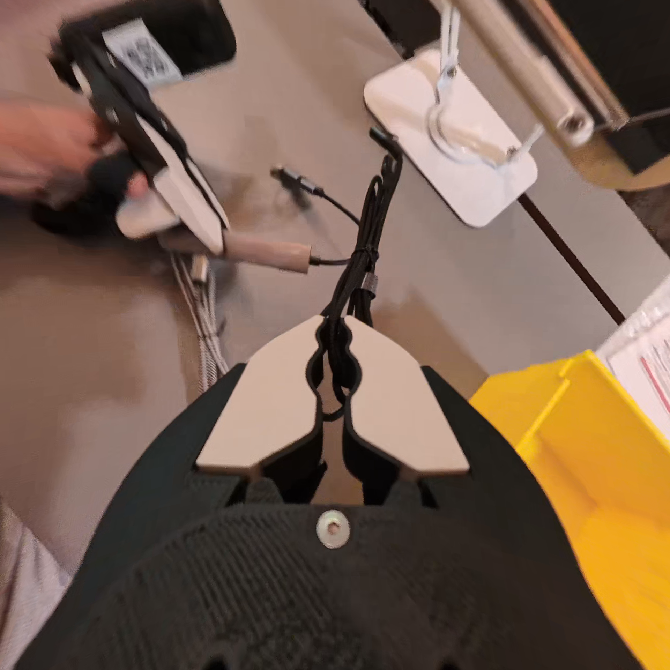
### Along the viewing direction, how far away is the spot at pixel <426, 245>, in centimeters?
32.4 centimeters

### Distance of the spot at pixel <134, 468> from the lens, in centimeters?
6.4 centimeters

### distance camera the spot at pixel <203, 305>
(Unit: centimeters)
23.7 centimeters

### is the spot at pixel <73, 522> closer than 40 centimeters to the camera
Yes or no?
yes

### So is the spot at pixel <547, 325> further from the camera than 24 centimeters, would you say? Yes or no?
yes

